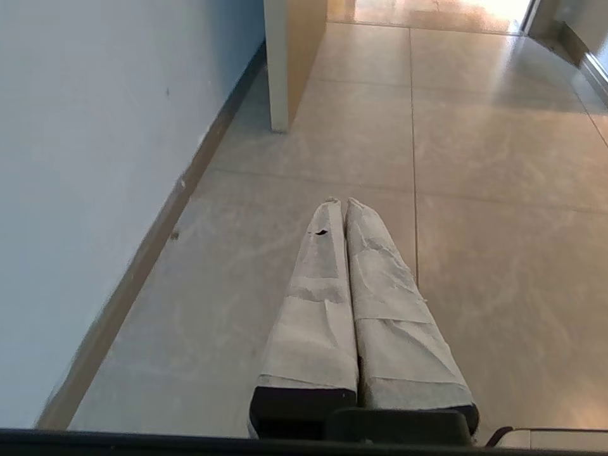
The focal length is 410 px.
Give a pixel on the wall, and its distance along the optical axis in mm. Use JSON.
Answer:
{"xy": [24, 190], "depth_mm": 574}

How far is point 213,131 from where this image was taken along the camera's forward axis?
1.269 metres

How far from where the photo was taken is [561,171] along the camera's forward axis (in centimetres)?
123.4

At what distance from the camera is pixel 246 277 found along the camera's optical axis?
94.2 centimetres

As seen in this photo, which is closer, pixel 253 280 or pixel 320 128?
pixel 253 280

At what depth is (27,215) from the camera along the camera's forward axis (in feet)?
1.916

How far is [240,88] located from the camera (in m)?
1.483

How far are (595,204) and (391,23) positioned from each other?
1389 millimetres

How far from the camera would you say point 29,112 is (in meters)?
0.566

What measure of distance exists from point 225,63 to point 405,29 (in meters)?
1.103

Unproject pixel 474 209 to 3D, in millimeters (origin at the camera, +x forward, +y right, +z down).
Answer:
(1113, 460, -48)

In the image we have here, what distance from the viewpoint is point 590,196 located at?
3.792 ft

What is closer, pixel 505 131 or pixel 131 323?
pixel 131 323

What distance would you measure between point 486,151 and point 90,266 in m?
1.157

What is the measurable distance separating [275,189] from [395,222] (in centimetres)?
34.5

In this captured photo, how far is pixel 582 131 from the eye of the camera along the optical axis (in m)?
1.392

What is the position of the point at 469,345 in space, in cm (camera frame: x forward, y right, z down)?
(82.8, 33.4, 23.8)

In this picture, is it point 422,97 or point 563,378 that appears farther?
point 422,97
